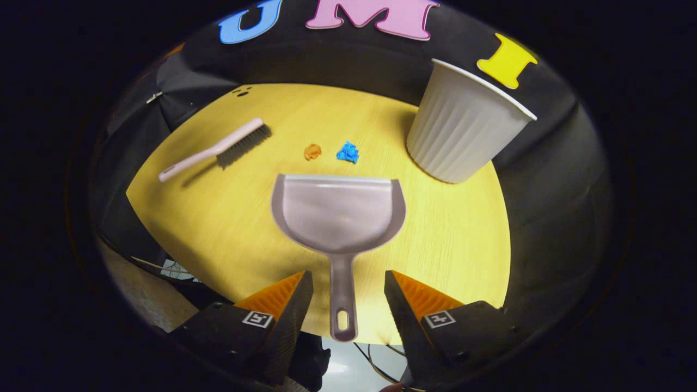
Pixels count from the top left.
distance camera point x=217, y=232
No need to be exact. Say it as you would aloud.
Answer: nine inches
Tell me whether point x=459, y=291 is closer to the camera than point x=477, y=204.
Answer: yes
Tell me the distance between point x=226, y=106 and point x=261, y=301. No need to be exact. Say it as you would aloud.
Answer: thirty inches
In this image, which is closer: point x=226, y=106 or point x=261, y=301?
Answer: point x=261, y=301
farther from camera: point x=457, y=175 or point x=275, y=188?
Answer: point x=457, y=175
Measure point x=459, y=291 to point x=457, y=175, straight line. No need to be exact. Say it as you would aloud.
Answer: ten inches
